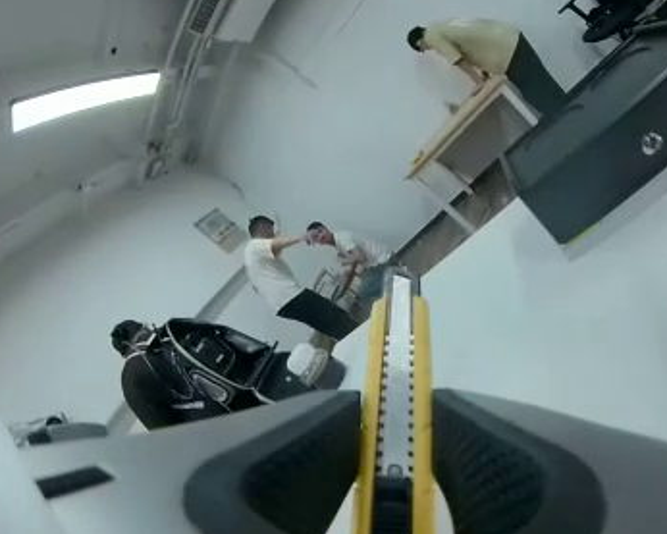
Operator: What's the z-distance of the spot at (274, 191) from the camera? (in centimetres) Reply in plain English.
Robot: Measured from the camera, the spot at (274, 191) is 367.9 cm away.
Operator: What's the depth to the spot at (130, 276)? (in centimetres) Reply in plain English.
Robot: The depth of the spot at (130, 276) is 255.6 cm.
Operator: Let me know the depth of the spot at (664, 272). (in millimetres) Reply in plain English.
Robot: The estimated depth of the spot at (664, 272) from the camera is 130 mm.
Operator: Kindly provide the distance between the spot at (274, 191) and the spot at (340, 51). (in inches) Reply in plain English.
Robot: The segment joining the spot at (274, 191) and the spot at (340, 51) has a length of 72.9 in.
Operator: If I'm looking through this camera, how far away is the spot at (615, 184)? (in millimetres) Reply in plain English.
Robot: In this image, the depth of the spot at (615, 184) is roughly 170 mm.
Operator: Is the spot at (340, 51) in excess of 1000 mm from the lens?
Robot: Yes.
